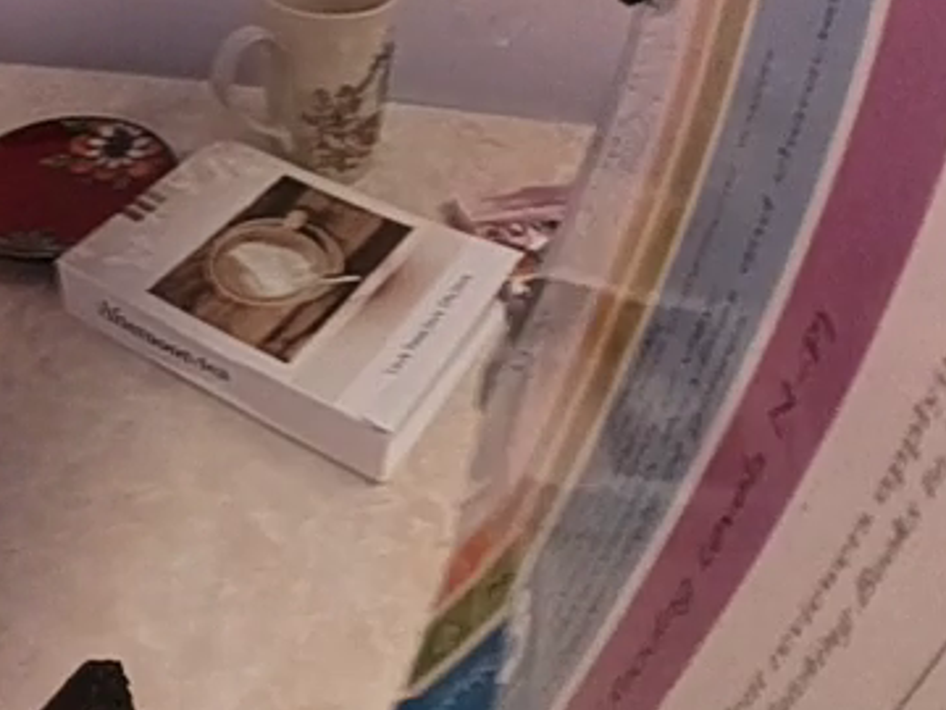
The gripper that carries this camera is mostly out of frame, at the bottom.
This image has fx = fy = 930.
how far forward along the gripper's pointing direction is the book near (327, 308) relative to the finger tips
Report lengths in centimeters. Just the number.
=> 37.0
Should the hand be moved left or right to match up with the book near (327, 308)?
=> left
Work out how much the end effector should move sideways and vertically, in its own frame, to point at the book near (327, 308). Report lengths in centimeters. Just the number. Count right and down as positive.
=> (-2.0, 16.8)
